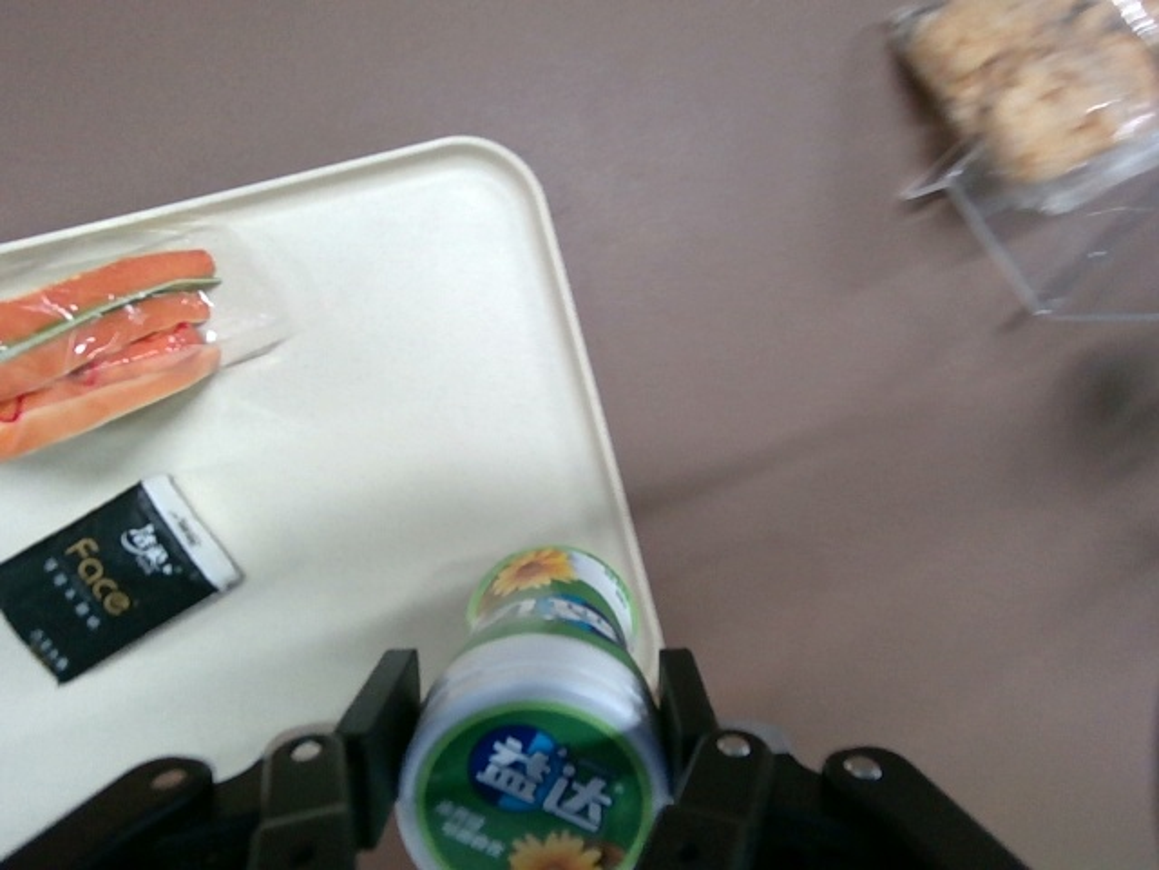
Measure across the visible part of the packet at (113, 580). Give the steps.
Real size ≈ 5.1 cm
Opposite edges: (78, 521), (145, 634)
Apparent size = sqrt((145 - 78)^2 + (634 - 521)^2) = 131 px
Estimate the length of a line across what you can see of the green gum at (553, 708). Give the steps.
Real size ≈ 4.4 cm
Opposite edges: (424, 708), (652, 708)
Apparent size = 652 - 424 = 228 px
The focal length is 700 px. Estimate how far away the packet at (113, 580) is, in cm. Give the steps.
Depth = focal length * real size / apparent size = 700 * 5.1 / 131 = 27.3 cm
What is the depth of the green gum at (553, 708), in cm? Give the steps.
Depth = focal length * real size / apparent size = 700 * 4.4 / 228 = 13.5 cm
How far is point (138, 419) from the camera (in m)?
0.291
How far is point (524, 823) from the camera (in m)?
0.134
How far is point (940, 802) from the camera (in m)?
0.092
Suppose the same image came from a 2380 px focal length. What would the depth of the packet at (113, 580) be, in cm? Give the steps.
Depth = focal length * real size / apparent size = 2380 * 5.1 / 131 = 92.7 cm
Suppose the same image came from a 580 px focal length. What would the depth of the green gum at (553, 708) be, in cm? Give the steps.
Depth = focal length * real size / apparent size = 580 * 4.4 / 228 = 11.2 cm
